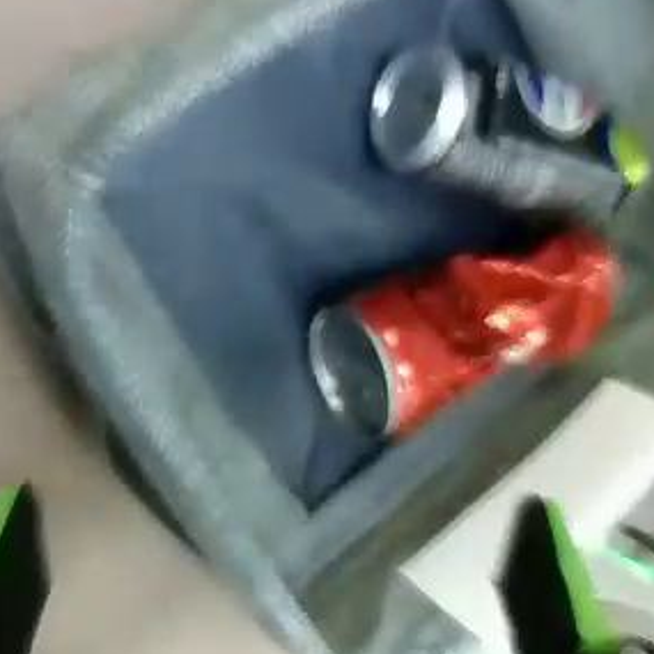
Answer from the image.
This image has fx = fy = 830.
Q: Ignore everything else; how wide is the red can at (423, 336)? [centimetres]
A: The red can at (423, 336) measures 5cm across.
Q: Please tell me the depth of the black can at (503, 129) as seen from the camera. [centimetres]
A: The distance between the lens and the black can at (503, 129) is 29cm.
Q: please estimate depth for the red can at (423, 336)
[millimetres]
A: Looking through the camera, the red can at (423, 336) is about 283mm away.
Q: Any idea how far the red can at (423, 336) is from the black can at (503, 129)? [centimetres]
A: The 3D distance between the red can at (423, 336) and the black can at (503, 129) comes to 9cm.
